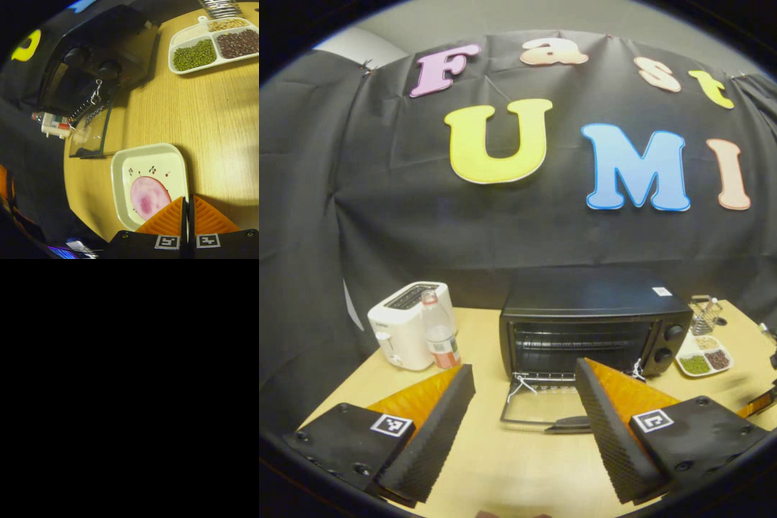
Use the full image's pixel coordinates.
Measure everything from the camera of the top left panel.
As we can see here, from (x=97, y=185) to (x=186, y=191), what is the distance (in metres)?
0.27

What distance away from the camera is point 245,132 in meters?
0.09

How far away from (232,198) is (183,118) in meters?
0.12

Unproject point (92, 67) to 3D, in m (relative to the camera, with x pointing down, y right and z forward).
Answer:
(-0.112, -0.073, 0.201)

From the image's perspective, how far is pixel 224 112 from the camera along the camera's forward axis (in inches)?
4.56

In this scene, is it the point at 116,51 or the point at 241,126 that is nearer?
the point at 241,126

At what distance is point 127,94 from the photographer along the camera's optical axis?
291mm

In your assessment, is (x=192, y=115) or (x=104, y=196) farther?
(x=104, y=196)

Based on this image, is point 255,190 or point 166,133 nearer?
point 255,190

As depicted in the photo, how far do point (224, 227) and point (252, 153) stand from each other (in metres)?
0.08

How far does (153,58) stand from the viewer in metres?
0.26

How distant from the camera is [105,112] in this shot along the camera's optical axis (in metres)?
0.26

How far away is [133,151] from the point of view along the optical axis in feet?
0.64

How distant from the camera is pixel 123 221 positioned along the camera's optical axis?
0.18 meters

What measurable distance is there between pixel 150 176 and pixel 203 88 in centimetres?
14.7

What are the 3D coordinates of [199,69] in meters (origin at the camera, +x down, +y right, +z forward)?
(-0.091, 0.080, 0.144)

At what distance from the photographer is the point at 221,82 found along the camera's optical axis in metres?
0.13

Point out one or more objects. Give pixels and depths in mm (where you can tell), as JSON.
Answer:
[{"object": "wire holder", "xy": [219, 2]}, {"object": "oven", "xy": [99, 55], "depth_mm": 175}, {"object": "white square plate", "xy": [144, 164], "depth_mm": 187}]
